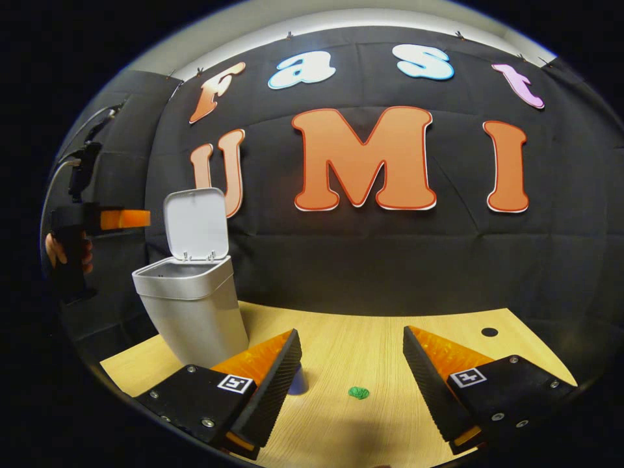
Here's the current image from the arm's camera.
Q: Quick one: depth of the spot at (312,91)?
A: 0.471 meters
Q: Straight-line distance, the small green crumpled scrap at (357,392) to the white desktop bin at (194,312)?
A: 0.345 meters
Q: When you look at this photo, can you tell me which of the two, the wooden table at (350,344) or the small green crumpled scrap at (357,392), is positioned farther away from the camera that took it?
A: the wooden table
Q: Tell me how far into the scene the white desktop bin at (194,312) sits, measured from the camera.
A: 0.307 meters
Q: Estimate the camera's range to the spot at (192,270).
A: 0.485 meters
Q: Quick sanity check: the spot at (351,384) more than 0.21 meters out from the camera? Reply YES or NO.
A: YES
Q: what depth is the spot at (335,333) at
A: 0.508 meters
